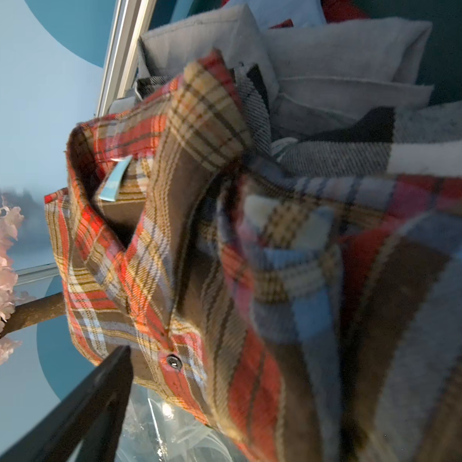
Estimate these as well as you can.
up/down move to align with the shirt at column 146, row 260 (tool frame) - up 2.0 centimetres
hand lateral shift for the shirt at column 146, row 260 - left 4.2 centimetres
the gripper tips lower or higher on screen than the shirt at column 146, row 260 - lower
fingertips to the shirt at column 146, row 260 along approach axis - 3.7 centimetres
